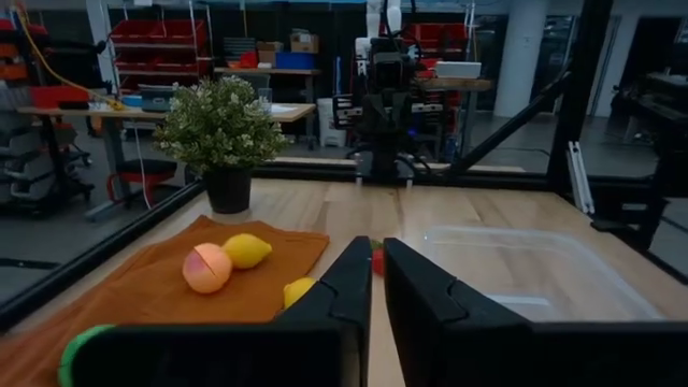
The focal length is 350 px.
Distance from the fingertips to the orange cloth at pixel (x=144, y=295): 34.4cm.
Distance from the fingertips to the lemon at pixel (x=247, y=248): 34.3cm.
